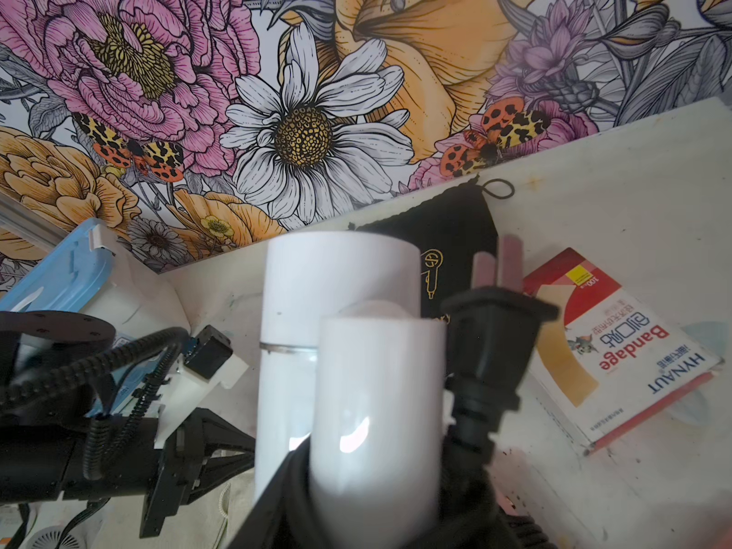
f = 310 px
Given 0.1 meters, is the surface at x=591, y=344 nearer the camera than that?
No
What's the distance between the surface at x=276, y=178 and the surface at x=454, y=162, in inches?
11.8 inches
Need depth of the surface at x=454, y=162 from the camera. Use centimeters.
49.8 centimeters
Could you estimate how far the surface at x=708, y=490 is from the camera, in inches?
8.0 inches
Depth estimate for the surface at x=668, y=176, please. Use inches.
13.1 inches
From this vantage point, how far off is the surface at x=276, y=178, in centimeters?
54.1 centimeters
